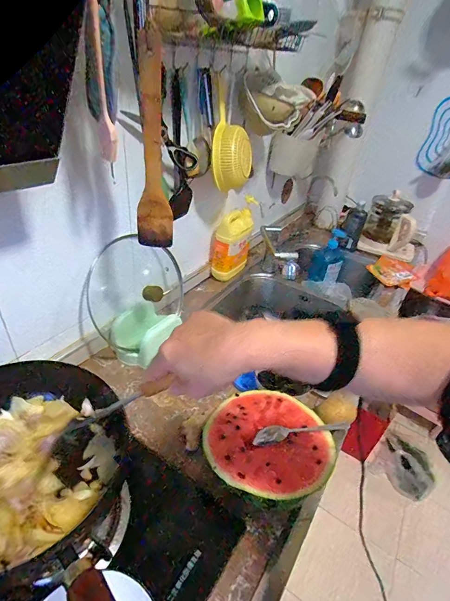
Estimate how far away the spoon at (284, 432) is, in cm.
56.2
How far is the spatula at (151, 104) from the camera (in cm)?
49.2
